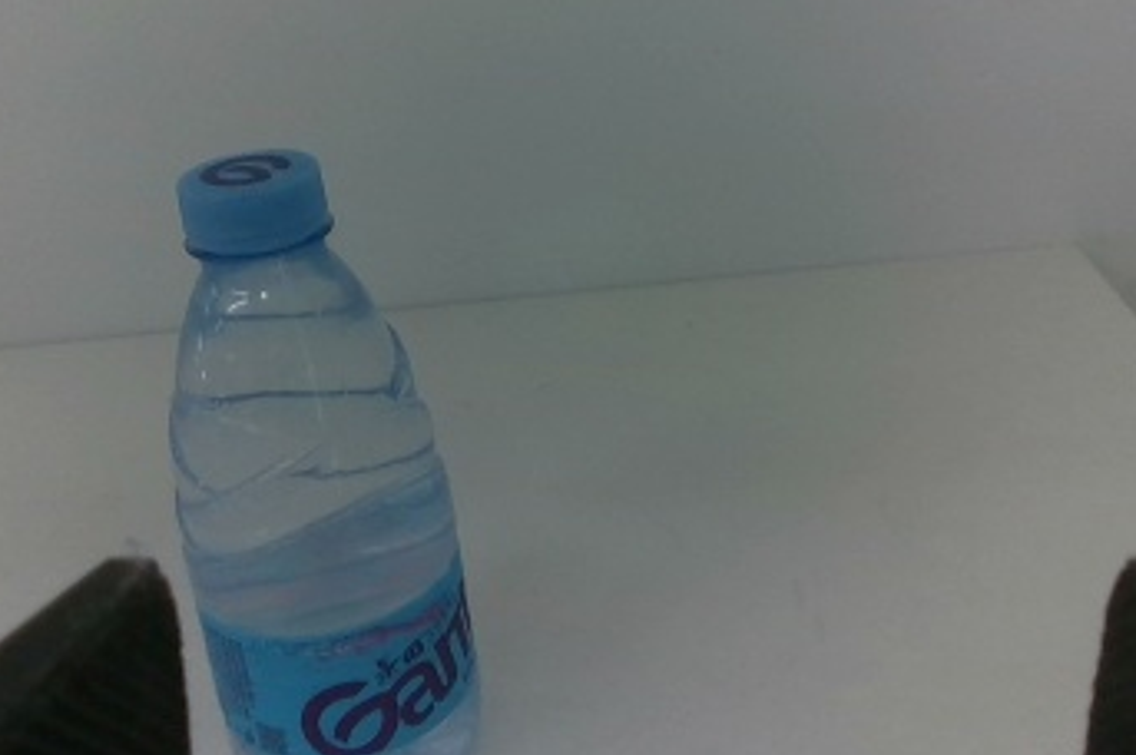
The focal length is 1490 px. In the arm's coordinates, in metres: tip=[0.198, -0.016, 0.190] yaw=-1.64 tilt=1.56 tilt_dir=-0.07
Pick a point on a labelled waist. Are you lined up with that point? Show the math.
Labelled waist: at (329, 670)
Going straight down, the gripper lands: below the image
Offset right in the image ≈ -0.074 m
Offset up in the image ≈ 0.191 m
Image right, in the arm's axes = (cos(yaw), sin(yaw)) = (cos(-1.64), sin(-1.64)) = (-0.069, -0.998)
Image up, in the arm's axes = (-sin(yaw), cos(yaw)) = (0.998, -0.069)
Move = offset right · image right + offset up · image up = -0.074 · (-0.069, -0.998) + 0.191 · (0.998, -0.069) = (0.196, 0.061) m
New position = tip + move = (0.198, -0.016) + (0.196, 0.061) = (0.394, 0.045) m
Distance to move = √(0.196² + 0.061²) = 0.205 m
Lined up (within 0.02 m)? 0.205 ≥ 0.02, so no
